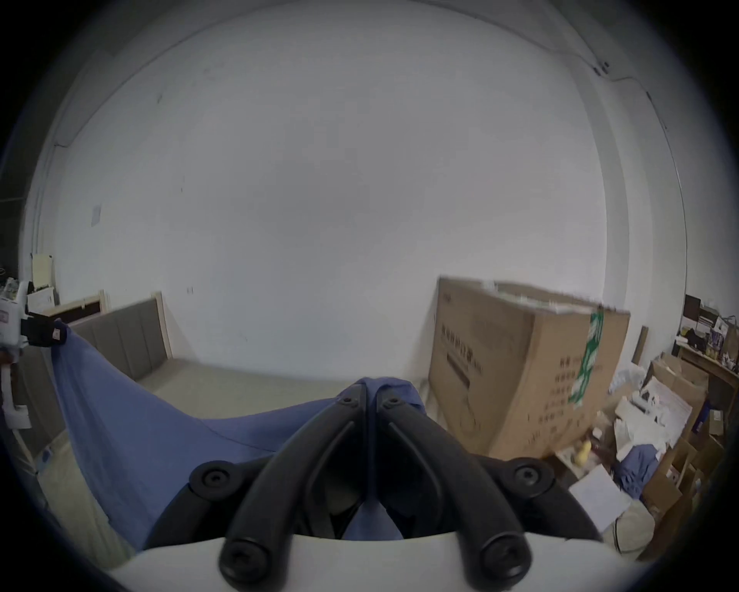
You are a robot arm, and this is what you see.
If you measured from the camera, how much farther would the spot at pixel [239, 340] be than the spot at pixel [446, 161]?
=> 13.0 cm.
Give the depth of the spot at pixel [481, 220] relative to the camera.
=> 90.7 cm.
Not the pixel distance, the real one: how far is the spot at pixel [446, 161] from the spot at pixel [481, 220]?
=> 32.2 cm.
